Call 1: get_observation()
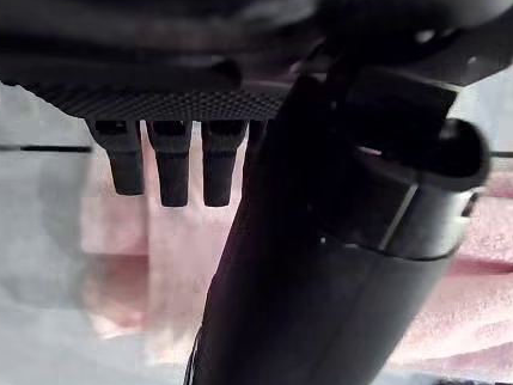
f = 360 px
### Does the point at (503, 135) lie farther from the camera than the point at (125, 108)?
Yes.

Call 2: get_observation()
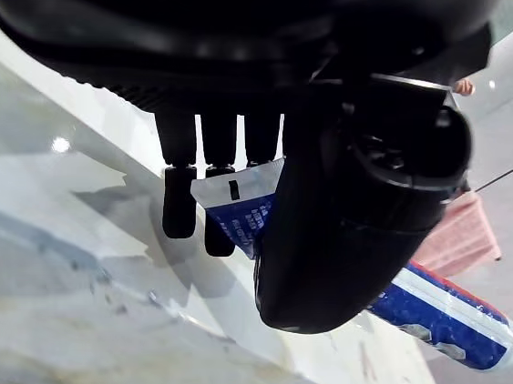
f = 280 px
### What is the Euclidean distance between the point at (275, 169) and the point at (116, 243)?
8.2 centimeters.

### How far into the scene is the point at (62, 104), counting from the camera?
16.0 centimeters.

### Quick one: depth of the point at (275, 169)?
11.7 centimeters.

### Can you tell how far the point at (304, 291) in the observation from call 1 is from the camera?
5.3 centimeters.

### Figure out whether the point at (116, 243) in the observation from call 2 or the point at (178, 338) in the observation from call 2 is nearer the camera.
The point at (116, 243) in the observation from call 2.

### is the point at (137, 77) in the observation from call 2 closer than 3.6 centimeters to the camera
No.

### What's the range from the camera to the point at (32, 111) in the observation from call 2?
14.3 centimeters.

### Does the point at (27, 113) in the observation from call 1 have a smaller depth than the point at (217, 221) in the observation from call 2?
No.

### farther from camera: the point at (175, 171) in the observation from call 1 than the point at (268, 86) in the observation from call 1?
Yes.

